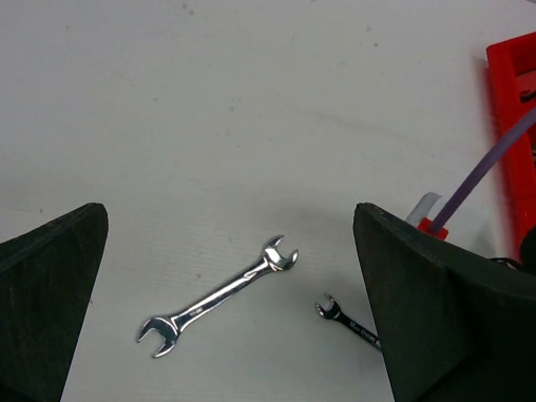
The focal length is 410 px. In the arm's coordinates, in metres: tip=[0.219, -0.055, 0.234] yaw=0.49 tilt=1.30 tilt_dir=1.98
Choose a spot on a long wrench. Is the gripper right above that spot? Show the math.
Long wrench: at (218, 295)
Spot straight below the gripper: (163, 289)
Gap right in the image ~ 0.051 m
Gap up in the image ~ -0.004 m
Image right, in the arm's axes = (cos(yaw), sin(yaw)) = (cos(0.49), sin(0.49)) = (0.882, 0.471)
Image up, in the arm's axes = (-sin(yaw), cos(yaw)) = (-0.471, 0.882)
Move = gap right * image right + gap up * image up = 0.051 * (0.882, 0.471) + (-0.004) * (-0.471, 0.882) = (0.047, 0.020) m
Goal = tip + move = (0.219, -0.055) + (0.047, 0.020) = (0.266, -0.035) m
Length of the move = sqrt(0.047**2 + 0.020**2) = 0.051 m
Lined up (within 0.02 m)? 0.051 >= 0.02, so no
